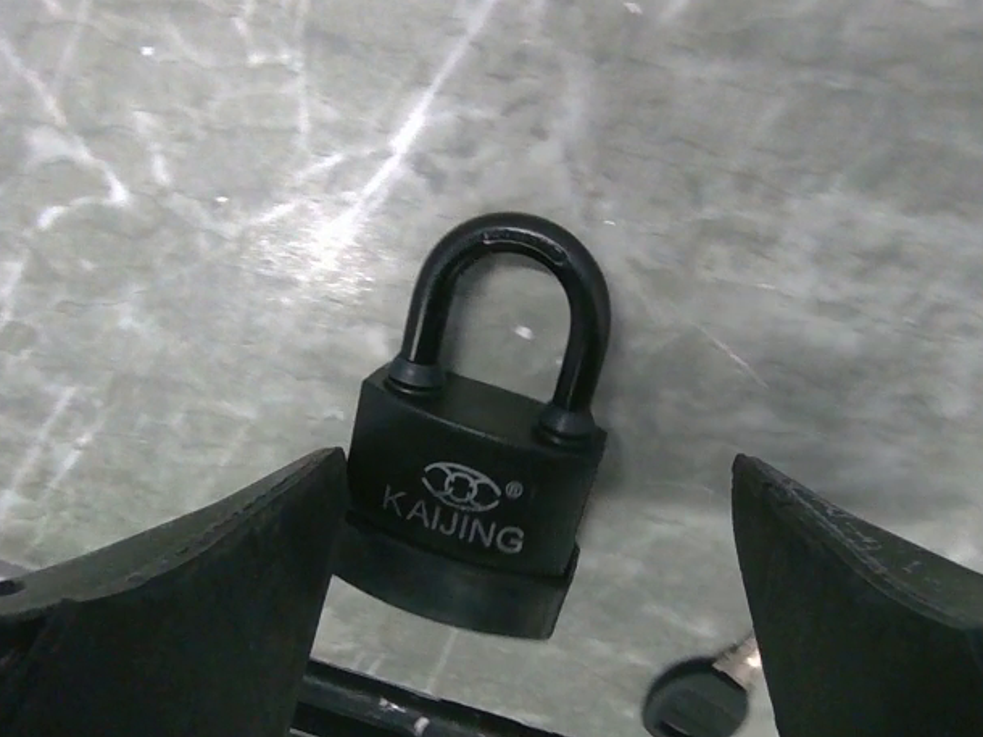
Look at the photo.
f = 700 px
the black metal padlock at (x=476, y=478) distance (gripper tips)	0.016 m
